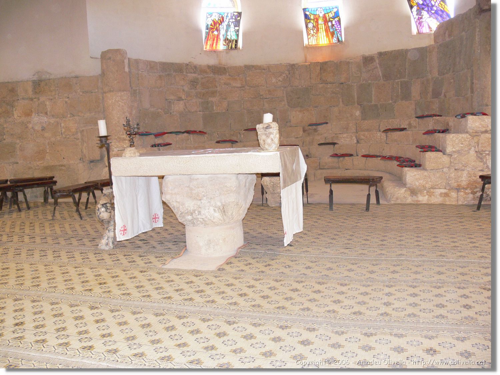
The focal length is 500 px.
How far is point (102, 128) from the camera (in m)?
5.407
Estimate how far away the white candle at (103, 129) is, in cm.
545.0
